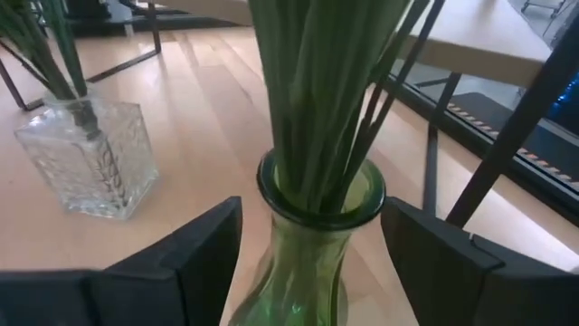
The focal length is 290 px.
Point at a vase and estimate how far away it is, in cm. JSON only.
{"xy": [85, 143], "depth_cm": 17.0}
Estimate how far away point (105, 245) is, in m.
0.20
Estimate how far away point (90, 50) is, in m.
0.41
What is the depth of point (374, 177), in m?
0.09
